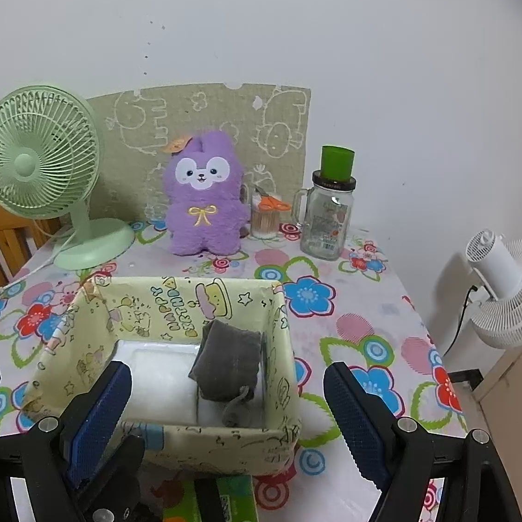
Width of the purple plush please. I need it in mm.
Answer:
124mm
Could you estimate how far the yellow cartoon-print box is from the camera in mm?
Answer:
154mm
Which is the far one, the purple plush or the green tissue pack?
Answer:
the purple plush
How far does the green desk fan at column 44, row 161 sit from the yellow cartoon-print box at column 229, row 449 in mm?
Answer:
394mm
I'd like to know which is nearer the camera: the green lid or the green desk fan.
Answer:
the green desk fan
